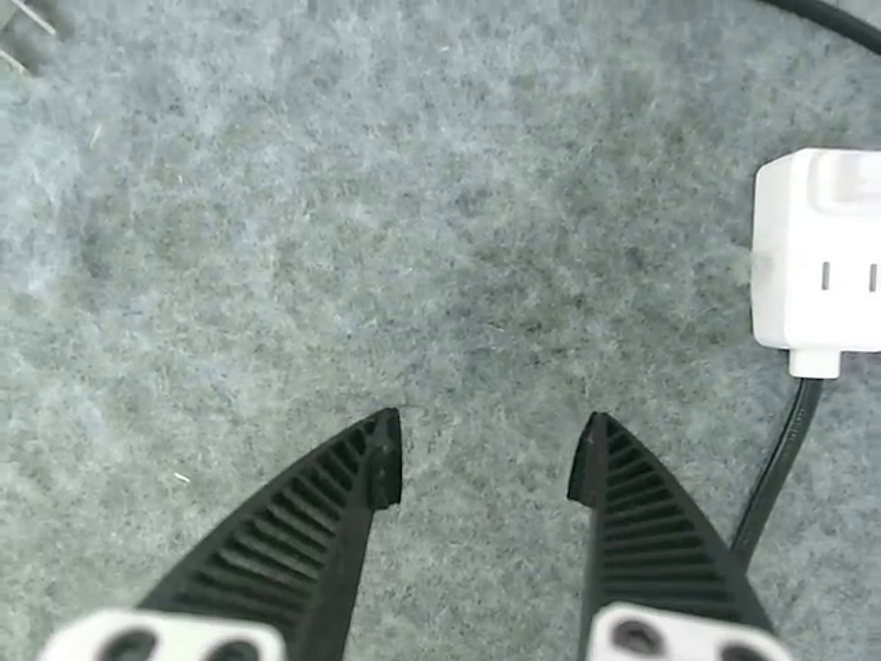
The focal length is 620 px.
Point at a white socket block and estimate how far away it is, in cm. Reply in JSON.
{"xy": [821, 247], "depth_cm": 15.3}
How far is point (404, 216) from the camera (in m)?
0.17
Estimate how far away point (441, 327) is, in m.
0.17
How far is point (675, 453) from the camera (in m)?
0.17
